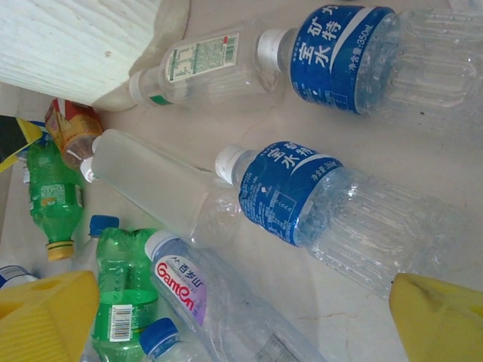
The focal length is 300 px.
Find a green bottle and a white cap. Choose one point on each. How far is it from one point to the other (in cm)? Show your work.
Green bottle: at (56, 200), depth ≈ 38.0 cm
White cap: at (229, 156), depth ≈ 22.7 cm
Gap in the image plane ≈ 23.3 cm
Depth gap = 38.0 - 22.7 = 15.3 cm
Distance = √(gap in the image plane² + depth gap²) = √(23.3² + 15.3²) = 27.9 cm
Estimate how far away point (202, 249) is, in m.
0.248
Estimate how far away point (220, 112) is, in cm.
29.8
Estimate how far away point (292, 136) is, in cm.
25.0
